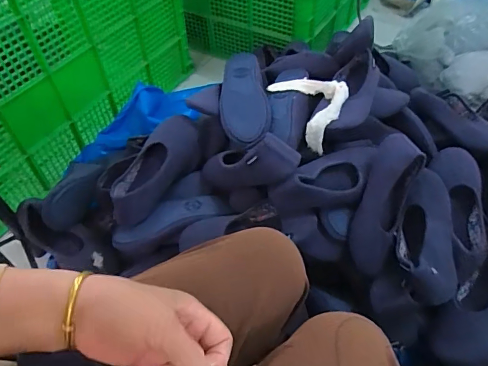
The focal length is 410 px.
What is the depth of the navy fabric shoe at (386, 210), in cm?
74.1
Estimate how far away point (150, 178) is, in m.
0.795
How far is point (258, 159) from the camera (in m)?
0.747
